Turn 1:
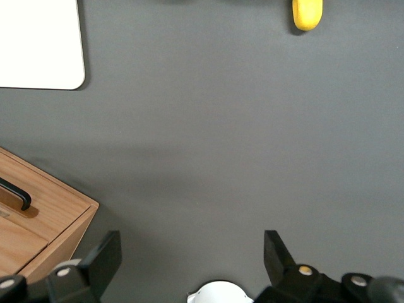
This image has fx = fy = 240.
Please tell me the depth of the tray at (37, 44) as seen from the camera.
Relative to the camera, the tray at (37, 44) sits at a depth of 49.8 cm.
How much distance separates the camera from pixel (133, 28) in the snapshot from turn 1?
The camera's distance to pixel (133, 28) in the snapshot from turn 1 comes out to 48.2 cm.
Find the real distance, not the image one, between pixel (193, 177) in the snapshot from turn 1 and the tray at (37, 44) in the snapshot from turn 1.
From pixel (193, 177) in the snapshot from turn 1 to the tray at (37, 44) in the snapshot from turn 1 it is 43.2 cm.
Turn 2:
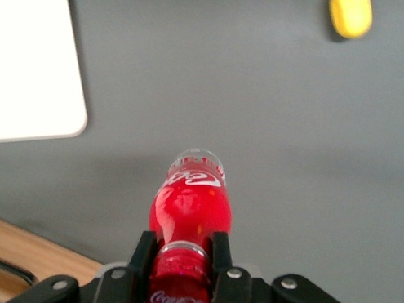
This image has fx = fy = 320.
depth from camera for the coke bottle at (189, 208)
The estimated depth of the coke bottle at (189, 208) from the camera is 16.5 cm.
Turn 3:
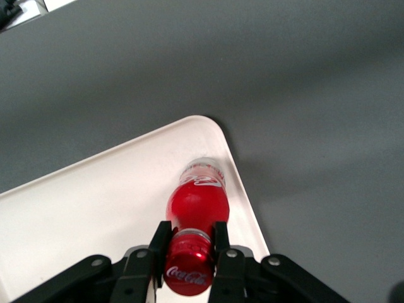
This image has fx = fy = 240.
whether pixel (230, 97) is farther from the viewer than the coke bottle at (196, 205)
yes
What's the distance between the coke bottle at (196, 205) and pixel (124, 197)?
Pixel (124, 197) lies at a distance from the coke bottle at (196, 205) of about 17.8 cm.
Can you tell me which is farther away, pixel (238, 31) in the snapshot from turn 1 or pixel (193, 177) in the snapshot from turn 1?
Of the two, pixel (238, 31) in the snapshot from turn 1 and pixel (193, 177) in the snapshot from turn 1, the farther is pixel (193, 177) in the snapshot from turn 1.
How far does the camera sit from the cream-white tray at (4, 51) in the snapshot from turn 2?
The depth of the cream-white tray at (4, 51) in the snapshot from turn 2 is 50.7 cm.
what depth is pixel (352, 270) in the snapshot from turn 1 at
The z-distance from the camera to pixel (352, 270) in the snapshot from turn 1 is 62.6 cm.
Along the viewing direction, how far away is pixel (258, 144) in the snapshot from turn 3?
Along the camera's viewing axis, pixel (258, 144) in the snapshot from turn 3 is 29.5 cm out.
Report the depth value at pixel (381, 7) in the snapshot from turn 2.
The photo places pixel (381, 7) in the snapshot from turn 2 at a depth of 49.4 cm.
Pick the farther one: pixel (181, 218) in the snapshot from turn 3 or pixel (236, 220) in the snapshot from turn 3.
When pixel (181, 218) in the snapshot from turn 3 and pixel (236, 220) in the snapshot from turn 3 are compared by camera distance, the farther is pixel (236, 220) in the snapshot from turn 3.
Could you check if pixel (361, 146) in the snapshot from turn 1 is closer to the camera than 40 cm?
no
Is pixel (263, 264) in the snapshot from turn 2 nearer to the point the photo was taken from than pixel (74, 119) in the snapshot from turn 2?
no
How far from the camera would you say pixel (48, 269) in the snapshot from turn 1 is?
Pixel (48, 269) in the snapshot from turn 1 lies at roughly 47.5 cm from the camera.
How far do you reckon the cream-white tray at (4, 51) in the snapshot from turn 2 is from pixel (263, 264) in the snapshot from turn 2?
distance from the cream-white tray at (4, 51) in the snapshot from turn 2 to pixel (263, 264) in the snapshot from turn 2 is roughly 60.0 cm
